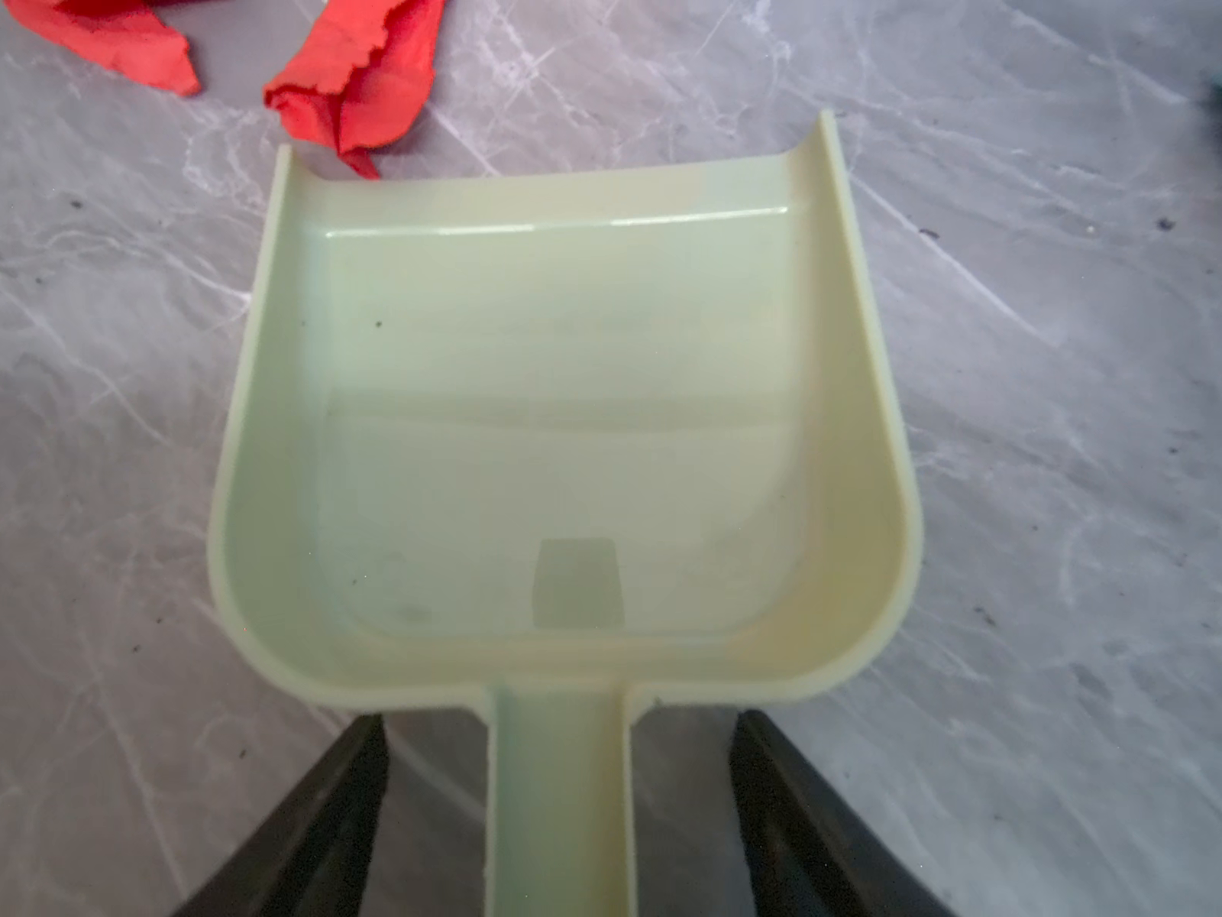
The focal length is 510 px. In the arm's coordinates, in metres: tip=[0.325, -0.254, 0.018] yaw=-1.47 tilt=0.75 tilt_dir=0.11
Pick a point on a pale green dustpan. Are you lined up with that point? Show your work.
Pale green dustpan: pixel (565, 507)
Spot straight below the gripper: (557, 746)
Gap right in the image: about 0.002 m
Gap up in the image: about 0.043 m
Image right, in the arm's axes = (cos(yaw), sin(yaw)) = (cos(-1.47), sin(-1.47)) = (0.101, -0.995)
Image up, in the arm's axes = (-sin(yaw), cos(yaw)) = (0.995, 0.101)
Move = gap right * image right + gap up * image up = 0.002 * (0.101, -0.995) + 0.043 * (0.995, 0.101) = (0.043, 0.002) m
New position = tip + move = (0.325, -0.254) + (0.043, 0.002) = (0.368, -0.252) m
Distance to move = sqrt(0.043^2 + 0.002^2) = 0.043 m
Lined up (within 0.02 m)? 0.043 >= 0.02, so no
